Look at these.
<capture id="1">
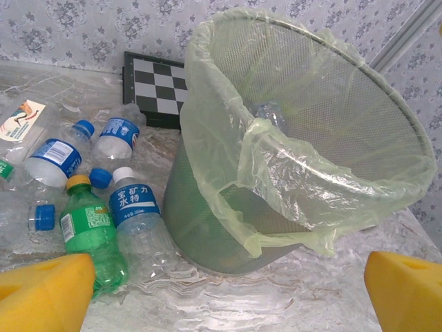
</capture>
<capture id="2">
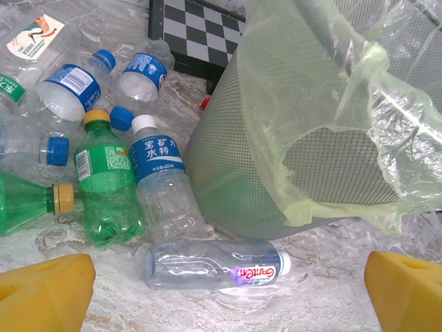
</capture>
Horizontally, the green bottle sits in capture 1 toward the left.
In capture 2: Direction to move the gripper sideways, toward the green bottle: left.
